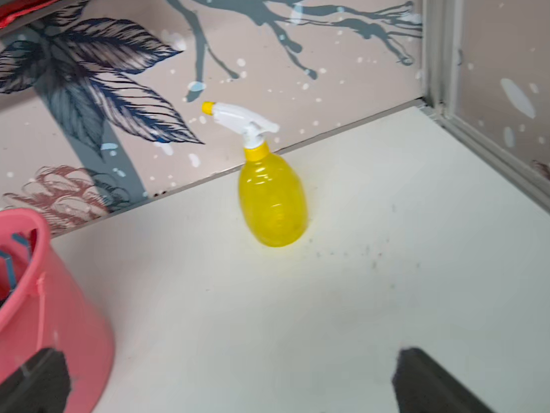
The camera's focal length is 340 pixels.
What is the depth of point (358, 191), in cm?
48.9
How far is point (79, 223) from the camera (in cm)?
69.0
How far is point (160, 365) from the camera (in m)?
0.389
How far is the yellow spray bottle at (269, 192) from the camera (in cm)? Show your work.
Real span ~ 18.6 cm
Edge pixels: (235, 105), (289, 243)
Span in pixels = sqrt((289 - 235)**2 + (243 - 105)**2) = 148 px
Depth = focal length * real span / span in pixels = 340 * 18.6 / 148 = 42.7 cm
